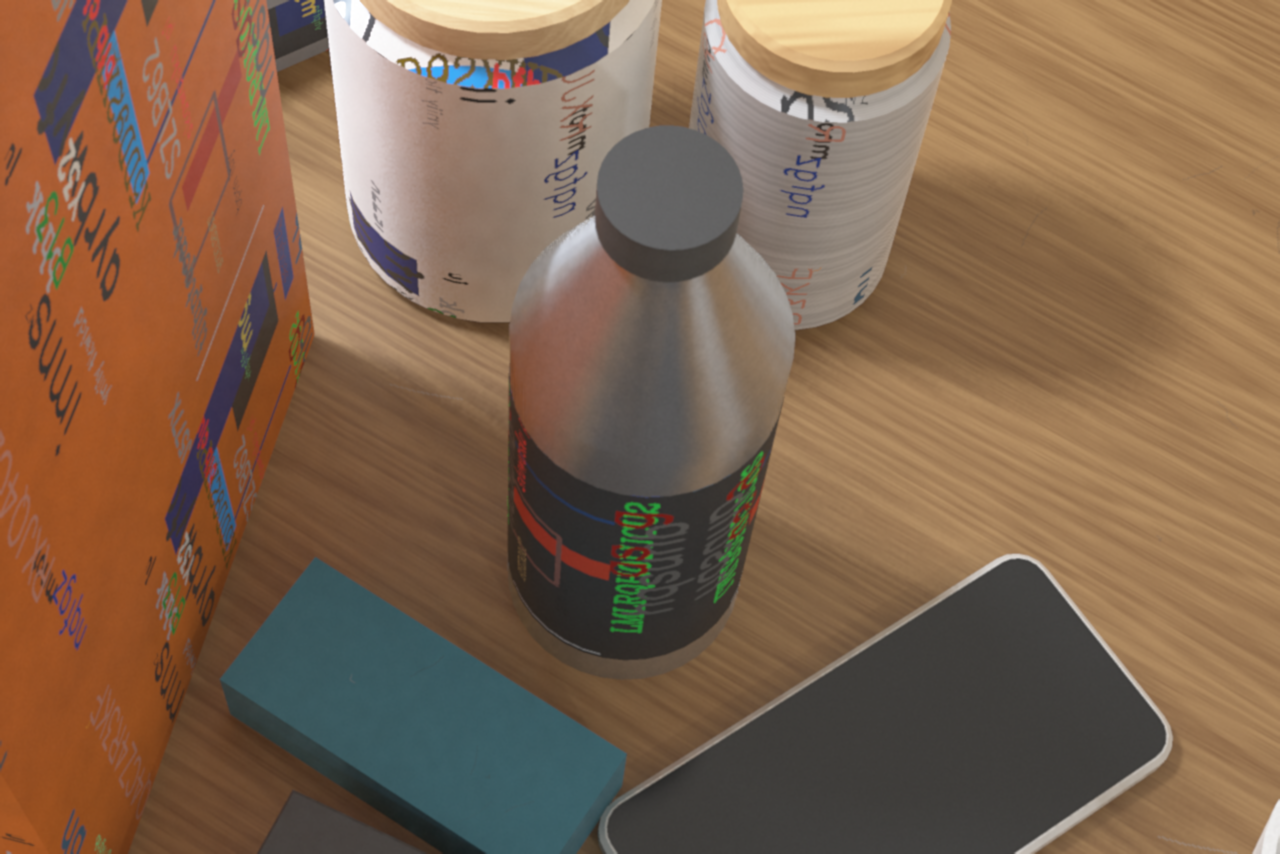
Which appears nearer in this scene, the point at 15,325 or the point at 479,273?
the point at 15,325

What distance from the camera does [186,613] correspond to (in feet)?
1.987

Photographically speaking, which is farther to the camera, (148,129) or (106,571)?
(106,571)

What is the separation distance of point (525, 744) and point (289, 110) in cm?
22.7

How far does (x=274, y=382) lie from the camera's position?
25.27 inches

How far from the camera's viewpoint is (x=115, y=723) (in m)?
0.561

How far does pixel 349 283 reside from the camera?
0.688 meters

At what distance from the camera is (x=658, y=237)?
1.536 feet

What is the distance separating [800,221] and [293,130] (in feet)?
0.571

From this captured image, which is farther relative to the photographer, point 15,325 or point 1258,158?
point 1258,158

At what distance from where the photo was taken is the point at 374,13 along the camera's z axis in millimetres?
570

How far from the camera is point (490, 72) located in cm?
57.1

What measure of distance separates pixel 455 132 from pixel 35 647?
18.1 cm

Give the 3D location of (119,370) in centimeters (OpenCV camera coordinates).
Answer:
(-11.0, -1.2, 49.3)

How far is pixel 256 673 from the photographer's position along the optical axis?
603 millimetres

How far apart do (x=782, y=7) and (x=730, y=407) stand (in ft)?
0.395

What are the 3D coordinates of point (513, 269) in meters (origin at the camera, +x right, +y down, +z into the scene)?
(-0.035, -0.044, 0.652)
